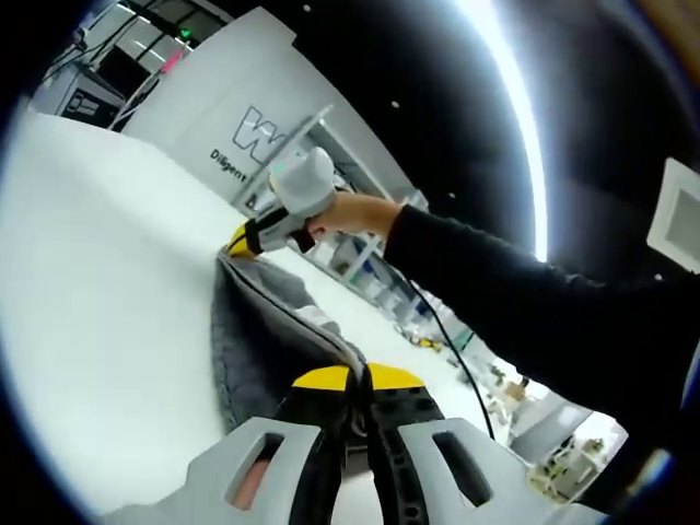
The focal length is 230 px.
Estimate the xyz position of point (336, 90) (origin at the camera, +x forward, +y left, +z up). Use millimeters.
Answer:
(2438, 236, 2257)

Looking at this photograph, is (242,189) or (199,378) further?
(242,189)

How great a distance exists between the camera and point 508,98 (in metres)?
1.448

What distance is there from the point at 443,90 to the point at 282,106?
1.836 m

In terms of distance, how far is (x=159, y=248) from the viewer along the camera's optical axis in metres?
0.186

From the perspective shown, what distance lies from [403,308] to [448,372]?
3128 millimetres

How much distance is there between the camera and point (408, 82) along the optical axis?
1989mm

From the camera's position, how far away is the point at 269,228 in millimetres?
301

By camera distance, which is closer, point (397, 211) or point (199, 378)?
point (199, 378)

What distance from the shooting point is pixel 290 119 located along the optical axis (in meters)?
2.319

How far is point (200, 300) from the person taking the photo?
0.186 m

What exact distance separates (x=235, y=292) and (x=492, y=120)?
273.4cm

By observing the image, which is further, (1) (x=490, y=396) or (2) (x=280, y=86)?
(2) (x=280, y=86)

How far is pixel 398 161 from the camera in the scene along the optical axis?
134.22 inches

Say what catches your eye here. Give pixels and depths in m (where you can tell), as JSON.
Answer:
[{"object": "white lettered panel", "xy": [235, 104], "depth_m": 1.902}, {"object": "white table", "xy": [98, 284]}, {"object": "grey towel", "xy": [257, 328]}, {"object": "bright light strip", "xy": [514, 98], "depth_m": 1.122}]

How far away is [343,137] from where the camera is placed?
276.5 cm

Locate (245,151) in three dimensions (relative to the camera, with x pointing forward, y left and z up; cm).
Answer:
(220.1, 122.8, 124.6)

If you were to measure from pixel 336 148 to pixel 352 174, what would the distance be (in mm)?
503
